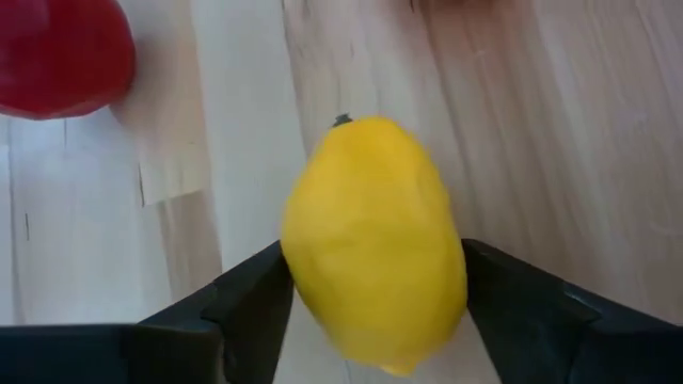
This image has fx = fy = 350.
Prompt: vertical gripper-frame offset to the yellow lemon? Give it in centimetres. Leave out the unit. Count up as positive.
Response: 1.8

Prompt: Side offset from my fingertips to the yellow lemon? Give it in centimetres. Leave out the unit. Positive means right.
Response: -0.4

